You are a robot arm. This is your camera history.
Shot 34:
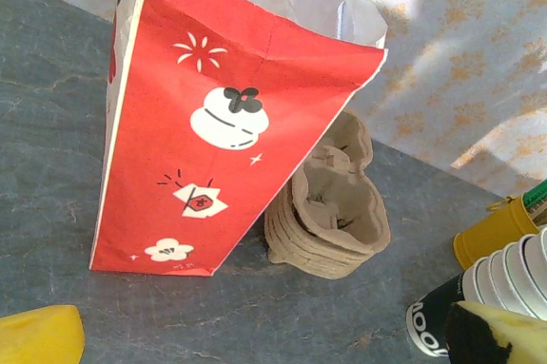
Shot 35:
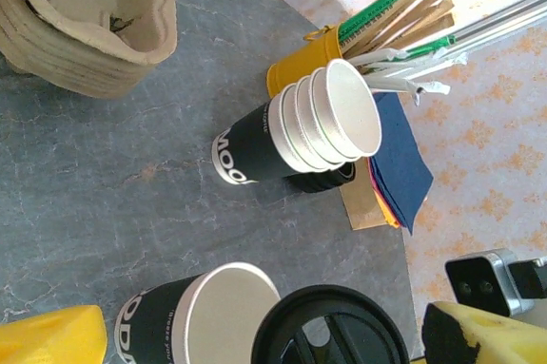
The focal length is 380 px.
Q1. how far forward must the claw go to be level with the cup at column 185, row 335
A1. 7.9 centimeters.

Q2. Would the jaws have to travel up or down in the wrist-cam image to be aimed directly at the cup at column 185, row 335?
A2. Down.

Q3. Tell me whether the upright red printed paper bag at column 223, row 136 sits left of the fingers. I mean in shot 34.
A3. Yes.

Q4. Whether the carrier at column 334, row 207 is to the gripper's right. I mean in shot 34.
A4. Yes.

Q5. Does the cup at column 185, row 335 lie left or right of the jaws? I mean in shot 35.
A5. Left.

